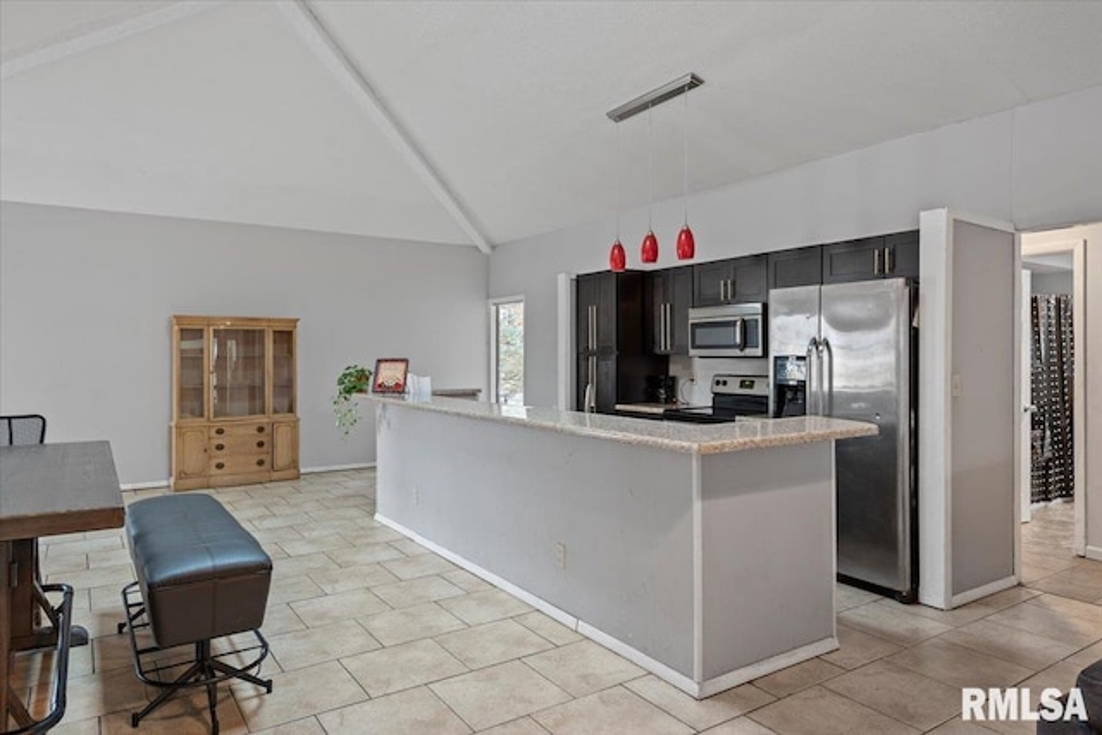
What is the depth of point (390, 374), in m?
5.617
